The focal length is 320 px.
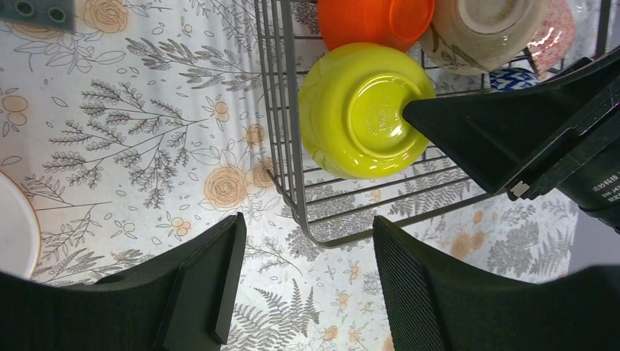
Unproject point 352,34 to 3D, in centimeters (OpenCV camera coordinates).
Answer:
(3.4, -12.0, 26.0)

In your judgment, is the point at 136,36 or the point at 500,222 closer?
the point at 136,36

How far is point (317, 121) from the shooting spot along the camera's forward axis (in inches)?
8.63

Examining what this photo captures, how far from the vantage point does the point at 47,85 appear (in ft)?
0.718

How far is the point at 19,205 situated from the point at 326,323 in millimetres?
309

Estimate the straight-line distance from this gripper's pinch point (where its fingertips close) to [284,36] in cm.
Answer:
10.7

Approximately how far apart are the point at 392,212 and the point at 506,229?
26.6cm

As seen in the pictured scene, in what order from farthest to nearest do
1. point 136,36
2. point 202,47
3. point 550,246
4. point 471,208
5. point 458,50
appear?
point 550,246 > point 471,208 > point 458,50 > point 202,47 > point 136,36

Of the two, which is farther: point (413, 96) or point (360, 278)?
point (360, 278)

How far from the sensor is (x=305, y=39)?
12.02 inches

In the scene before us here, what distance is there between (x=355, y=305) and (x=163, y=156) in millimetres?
281

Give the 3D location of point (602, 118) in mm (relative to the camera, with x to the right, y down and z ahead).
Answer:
(158, -33, 169)

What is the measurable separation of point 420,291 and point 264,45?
0.259m

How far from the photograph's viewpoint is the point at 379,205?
377 mm

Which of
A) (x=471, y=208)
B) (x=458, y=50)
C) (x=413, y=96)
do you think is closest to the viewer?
(x=413, y=96)

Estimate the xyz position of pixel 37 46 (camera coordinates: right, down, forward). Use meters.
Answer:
(-0.188, -0.091, 0.213)

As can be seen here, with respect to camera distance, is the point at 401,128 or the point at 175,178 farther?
the point at 175,178

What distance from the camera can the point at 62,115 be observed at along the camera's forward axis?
0.225 meters

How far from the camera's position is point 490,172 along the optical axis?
193mm

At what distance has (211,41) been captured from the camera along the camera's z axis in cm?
26.5

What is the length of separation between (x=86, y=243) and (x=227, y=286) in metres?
0.191

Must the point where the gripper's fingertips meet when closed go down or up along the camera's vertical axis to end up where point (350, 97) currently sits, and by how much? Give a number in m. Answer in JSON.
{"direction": "up", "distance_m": 0.072}

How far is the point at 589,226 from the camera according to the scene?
2.244 feet

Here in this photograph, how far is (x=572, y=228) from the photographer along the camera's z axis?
64.5cm

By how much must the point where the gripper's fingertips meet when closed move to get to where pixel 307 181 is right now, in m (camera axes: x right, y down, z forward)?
(-0.002, -0.016, 0.180)

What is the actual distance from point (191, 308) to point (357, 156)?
0.160 metres

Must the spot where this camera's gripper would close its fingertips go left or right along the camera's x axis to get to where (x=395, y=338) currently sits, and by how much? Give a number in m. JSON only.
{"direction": "right", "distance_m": 0.032}
